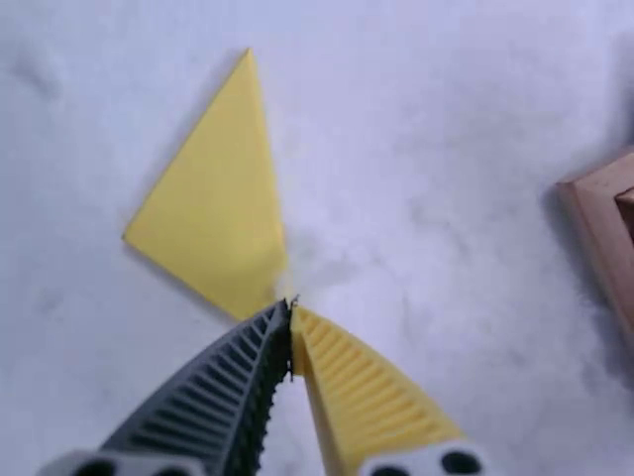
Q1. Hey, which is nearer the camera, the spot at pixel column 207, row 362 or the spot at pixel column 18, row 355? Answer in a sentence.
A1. Depth-wise, of the spot at pixel column 207, row 362 and the spot at pixel column 18, row 355, the nearer is the spot at pixel column 207, row 362.

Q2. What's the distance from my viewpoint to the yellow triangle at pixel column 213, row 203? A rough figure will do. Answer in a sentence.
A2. The yellow triangle at pixel column 213, row 203 sits 5 inches from the camera.

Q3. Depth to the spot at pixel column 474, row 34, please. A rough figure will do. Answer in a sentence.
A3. The camera is separated from the spot at pixel column 474, row 34 by 5 inches.

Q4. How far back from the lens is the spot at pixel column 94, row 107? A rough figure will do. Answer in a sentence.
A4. The camera is separated from the spot at pixel column 94, row 107 by 5 inches.

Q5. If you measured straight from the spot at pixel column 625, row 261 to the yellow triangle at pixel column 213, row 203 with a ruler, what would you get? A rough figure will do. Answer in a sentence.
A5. In the real scene, the spot at pixel column 625, row 261 and the yellow triangle at pixel column 213, row 203 are separated by 5 inches, point to point.

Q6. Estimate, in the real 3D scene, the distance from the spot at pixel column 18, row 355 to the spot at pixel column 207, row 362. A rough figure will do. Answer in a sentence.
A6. The real-world distance between the spot at pixel column 18, row 355 and the spot at pixel column 207, row 362 is approximately 4 inches.

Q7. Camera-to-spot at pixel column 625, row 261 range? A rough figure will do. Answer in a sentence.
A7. In this image, the depth of the spot at pixel column 625, row 261 is roughly 5 inches.

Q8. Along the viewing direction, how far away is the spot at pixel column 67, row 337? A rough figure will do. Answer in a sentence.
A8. Looking through the camera, the spot at pixel column 67, row 337 is about 6 inches away.

